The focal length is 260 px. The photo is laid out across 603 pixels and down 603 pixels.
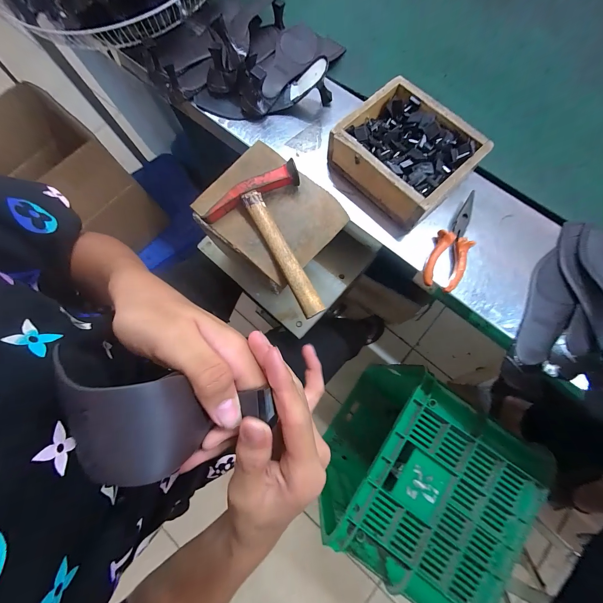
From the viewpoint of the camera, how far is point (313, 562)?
0.946 meters

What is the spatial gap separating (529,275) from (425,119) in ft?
0.911

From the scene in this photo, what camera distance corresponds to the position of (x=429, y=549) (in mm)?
500

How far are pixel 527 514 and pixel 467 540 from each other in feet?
0.429

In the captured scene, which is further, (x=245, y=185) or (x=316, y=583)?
(x=316, y=583)

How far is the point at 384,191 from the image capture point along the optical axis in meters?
0.378

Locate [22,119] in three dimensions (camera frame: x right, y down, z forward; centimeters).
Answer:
(-70.1, -45.8, 66.6)

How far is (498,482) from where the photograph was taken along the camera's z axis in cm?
52.8

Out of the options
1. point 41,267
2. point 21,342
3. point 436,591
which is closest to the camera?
point 21,342

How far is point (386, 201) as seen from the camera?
0.385m

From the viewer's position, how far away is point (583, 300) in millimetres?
366

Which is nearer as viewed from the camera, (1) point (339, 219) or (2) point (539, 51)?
(1) point (339, 219)

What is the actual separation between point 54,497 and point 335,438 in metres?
1.049

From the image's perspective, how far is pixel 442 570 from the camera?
0.490 m

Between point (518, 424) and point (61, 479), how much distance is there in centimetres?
102.2

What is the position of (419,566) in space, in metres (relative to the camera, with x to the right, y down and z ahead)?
(0.220, 0.492, 0.492)

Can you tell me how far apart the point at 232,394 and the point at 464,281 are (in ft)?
1.223

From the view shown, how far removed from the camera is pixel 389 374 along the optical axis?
109.7 centimetres

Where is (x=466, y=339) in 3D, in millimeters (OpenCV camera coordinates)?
(737, 170, 1185)

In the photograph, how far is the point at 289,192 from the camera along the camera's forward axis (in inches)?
15.32

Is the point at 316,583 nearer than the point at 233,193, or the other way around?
the point at 233,193

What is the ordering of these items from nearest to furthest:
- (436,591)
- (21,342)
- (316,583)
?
(21,342) → (436,591) → (316,583)

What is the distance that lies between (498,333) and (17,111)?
1.151 m
